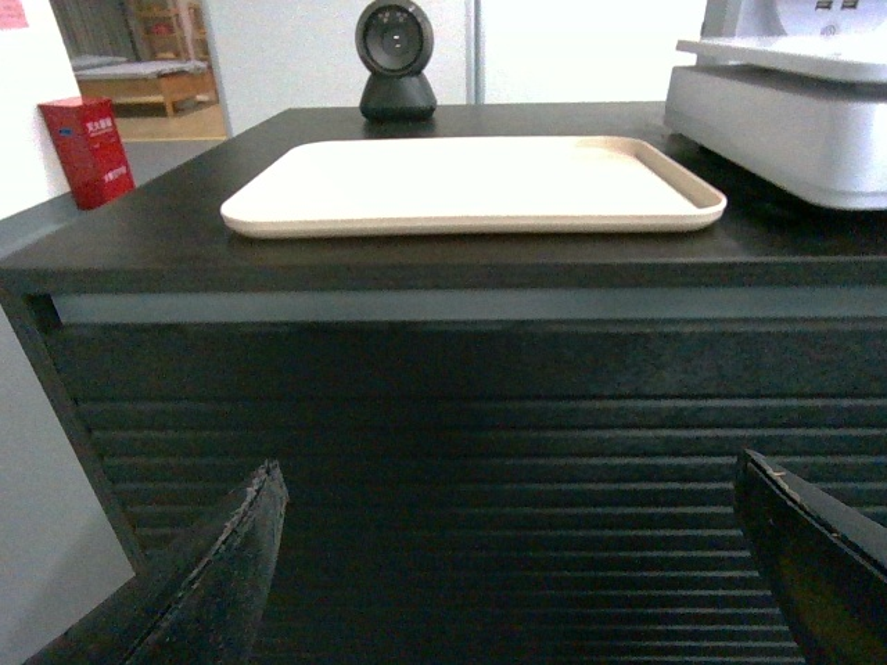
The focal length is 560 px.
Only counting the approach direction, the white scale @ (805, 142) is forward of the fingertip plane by 24.3 cm.
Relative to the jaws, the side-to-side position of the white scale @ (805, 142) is 18.5 cm right.
